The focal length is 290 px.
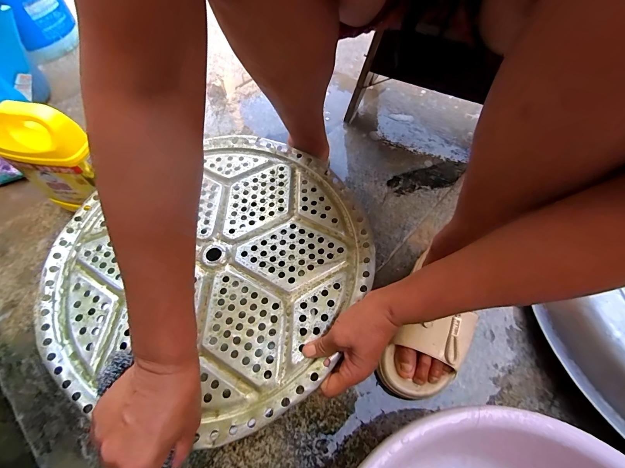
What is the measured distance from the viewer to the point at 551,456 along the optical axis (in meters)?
0.442

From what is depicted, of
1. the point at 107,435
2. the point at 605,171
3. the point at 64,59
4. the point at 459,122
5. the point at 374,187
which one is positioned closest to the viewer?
the point at 605,171

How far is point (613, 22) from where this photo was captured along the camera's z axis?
14.5 centimetres

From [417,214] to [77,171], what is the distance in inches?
23.00

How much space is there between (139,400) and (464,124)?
31.95 inches

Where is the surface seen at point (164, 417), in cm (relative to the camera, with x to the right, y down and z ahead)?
(-13.0, 16.1, 25.9)

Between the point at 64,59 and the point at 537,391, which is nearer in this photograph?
the point at 537,391

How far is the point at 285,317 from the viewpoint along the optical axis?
38.9 cm

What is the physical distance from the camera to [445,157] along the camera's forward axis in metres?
0.656

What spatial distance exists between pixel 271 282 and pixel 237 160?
0.776ft

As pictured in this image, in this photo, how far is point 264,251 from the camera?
43.6cm

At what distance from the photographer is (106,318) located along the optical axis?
388 millimetres

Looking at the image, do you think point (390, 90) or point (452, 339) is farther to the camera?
point (390, 90)

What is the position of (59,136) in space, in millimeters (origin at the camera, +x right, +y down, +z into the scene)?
(-356, -137, 414)

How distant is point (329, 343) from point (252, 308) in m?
0.115

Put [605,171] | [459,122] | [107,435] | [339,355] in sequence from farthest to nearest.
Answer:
[459,122] → [339,355] → [107,435] → [605,171]

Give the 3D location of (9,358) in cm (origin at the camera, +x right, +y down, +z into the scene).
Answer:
(-45.4, 18.7, 44.2)

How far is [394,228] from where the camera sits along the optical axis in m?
0.565

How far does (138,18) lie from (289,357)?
35.0 centimetres

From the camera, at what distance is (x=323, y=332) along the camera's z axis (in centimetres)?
37.4

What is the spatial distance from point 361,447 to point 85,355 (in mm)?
369

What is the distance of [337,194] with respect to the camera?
1.571ft

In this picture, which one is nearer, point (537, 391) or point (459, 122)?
point (537, 391)
